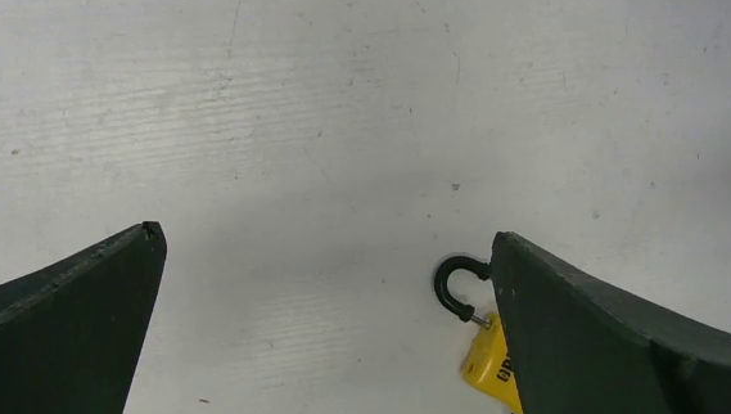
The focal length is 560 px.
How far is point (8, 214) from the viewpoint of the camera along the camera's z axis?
0.282 meters

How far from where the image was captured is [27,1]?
27.6 centimetres

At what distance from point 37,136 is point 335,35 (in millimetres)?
169

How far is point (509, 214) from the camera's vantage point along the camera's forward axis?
340 millimetres

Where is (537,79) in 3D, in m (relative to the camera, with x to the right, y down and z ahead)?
(0.104, -0.078, 0.338)

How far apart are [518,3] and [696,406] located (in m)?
0.309

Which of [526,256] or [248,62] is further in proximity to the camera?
[248,62]

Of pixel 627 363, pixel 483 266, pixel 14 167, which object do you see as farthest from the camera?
pixel 483 266

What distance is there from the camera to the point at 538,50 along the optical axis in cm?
33.6

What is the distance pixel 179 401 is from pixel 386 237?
14.7cm

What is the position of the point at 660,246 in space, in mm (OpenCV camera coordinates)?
(189, 25, 363)

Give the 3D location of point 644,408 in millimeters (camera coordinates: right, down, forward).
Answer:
(37, 27, 76)

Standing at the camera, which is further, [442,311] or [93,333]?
[442,311]

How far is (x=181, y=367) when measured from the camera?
306mm

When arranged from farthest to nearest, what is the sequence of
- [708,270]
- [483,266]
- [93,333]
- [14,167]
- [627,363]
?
[708,270] → [483,266] → [14,167] → [93,333] → [627,363]

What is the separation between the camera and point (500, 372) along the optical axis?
0.318 metres

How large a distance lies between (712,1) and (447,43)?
0.184 meters

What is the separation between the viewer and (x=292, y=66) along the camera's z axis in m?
0.306

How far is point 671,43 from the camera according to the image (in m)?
0.355

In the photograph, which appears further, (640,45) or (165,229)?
(640,45)

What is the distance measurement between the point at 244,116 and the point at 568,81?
19.7cm

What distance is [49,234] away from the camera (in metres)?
0.287

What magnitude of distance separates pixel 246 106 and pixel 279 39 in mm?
42
